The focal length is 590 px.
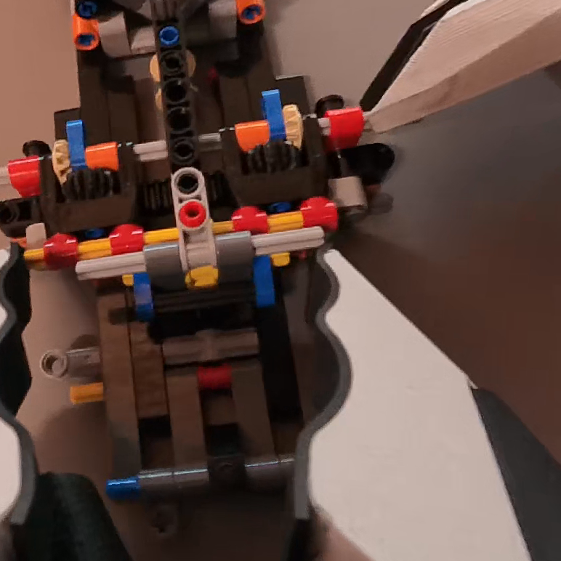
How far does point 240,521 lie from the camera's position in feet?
0.47

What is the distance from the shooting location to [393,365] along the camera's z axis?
9.9 cm

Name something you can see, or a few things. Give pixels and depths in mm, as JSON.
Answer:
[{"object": "lego model", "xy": [171, 141], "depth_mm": 140}]

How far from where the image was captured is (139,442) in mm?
135

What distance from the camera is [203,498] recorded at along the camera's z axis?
0.468ft

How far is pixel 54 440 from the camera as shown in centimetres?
14.5

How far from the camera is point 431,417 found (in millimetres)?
89

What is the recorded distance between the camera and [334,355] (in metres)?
0.10
